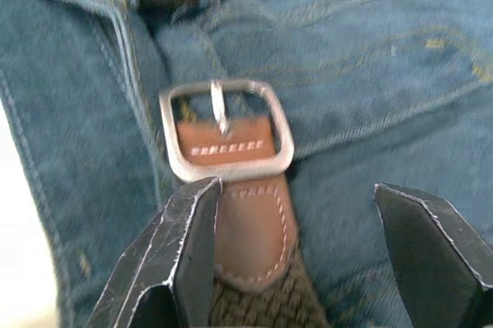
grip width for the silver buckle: 4.2 cm.
